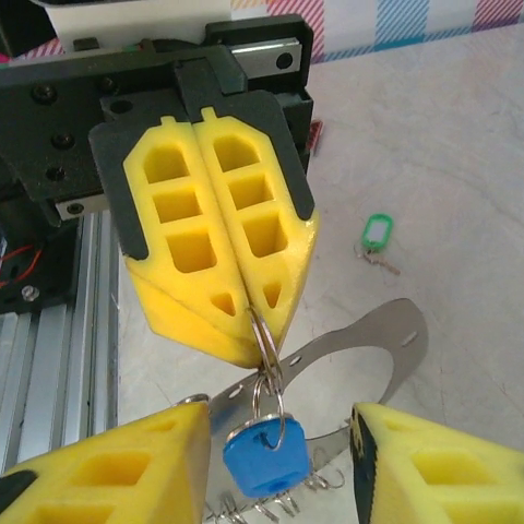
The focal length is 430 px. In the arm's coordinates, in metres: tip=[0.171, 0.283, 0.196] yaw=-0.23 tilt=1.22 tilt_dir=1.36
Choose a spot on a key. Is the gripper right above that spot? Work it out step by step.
Key: pixel (265, 457)
Where the gripper would land: (282, 444)
Error right in the picture ~ -0.004 m
Error up in the picture ~ -0.003 m
Picture right, in the arm's axes = (cos(yaw), sin(yaw)) = (cos(-0.23), sin(-0.23)) = (0.974, -0.228)
Picture up, in the arm's axes = (-sin(yaw), cos(yaw)) = (0.228, 0.974)
Move = error right * picture right + error up * picture up = -0.004 * (0.974, -0.228) + (-0.003) * (0.228, 0.974) = (-0.005, -0.002) m
Goal = tip + move = (0.171, 0.283) + (-0.005, -0.002) = (0.166, 0.281) m
Distance to move = sqrt((-0.005)**2 + (-0.002)**2) = 0.005 m
Lined up (within 0.02 m)? 0.005 < 0.02, so yes
